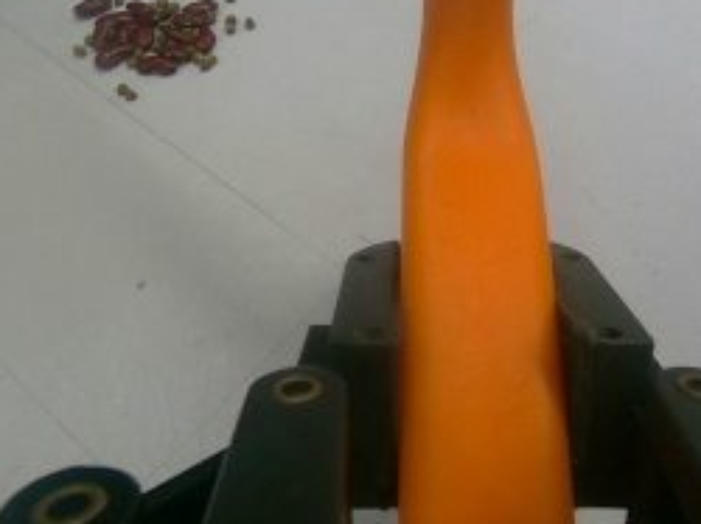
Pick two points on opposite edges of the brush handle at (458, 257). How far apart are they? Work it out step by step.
True size ≈ 2.3 cm
Opposite edges: (402, 257), (550, 257)
Size in the image = 550 - 402 = 148 px
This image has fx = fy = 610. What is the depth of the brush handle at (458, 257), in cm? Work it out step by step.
Depth = focal length * true size / size in the image = 610 * 2.3 / 148 = 9.5 cm
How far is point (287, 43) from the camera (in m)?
0.270
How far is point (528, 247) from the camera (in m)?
0.093
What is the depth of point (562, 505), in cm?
7.5
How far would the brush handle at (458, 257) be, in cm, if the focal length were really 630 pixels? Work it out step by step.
Depth = focal length * true size / size in the image = 630 * 2.3 / 148 = 9.8 cm
